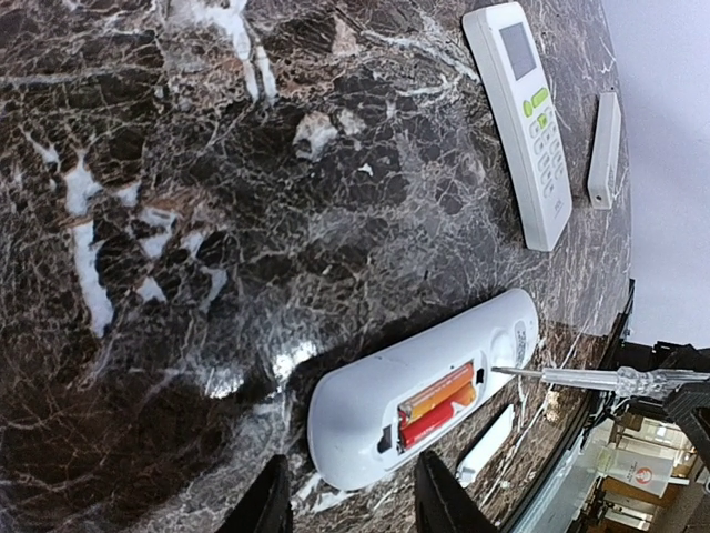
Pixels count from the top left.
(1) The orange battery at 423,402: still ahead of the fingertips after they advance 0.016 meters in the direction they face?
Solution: Yes
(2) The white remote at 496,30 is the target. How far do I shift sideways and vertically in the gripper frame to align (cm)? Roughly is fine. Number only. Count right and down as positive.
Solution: (+7, -13)
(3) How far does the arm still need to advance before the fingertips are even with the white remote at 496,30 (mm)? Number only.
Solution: 113
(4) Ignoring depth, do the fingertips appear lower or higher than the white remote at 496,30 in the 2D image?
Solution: Lower
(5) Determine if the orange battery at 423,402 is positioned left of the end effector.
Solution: No
